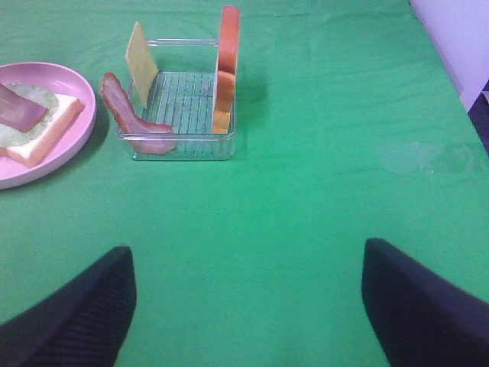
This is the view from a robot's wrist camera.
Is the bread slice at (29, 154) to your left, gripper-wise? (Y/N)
Y.
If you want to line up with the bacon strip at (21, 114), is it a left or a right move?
Left.
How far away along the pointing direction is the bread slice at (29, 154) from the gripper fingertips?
About 31.6 centimeters.
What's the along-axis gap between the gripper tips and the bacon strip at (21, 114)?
About 36.0 centimeters.
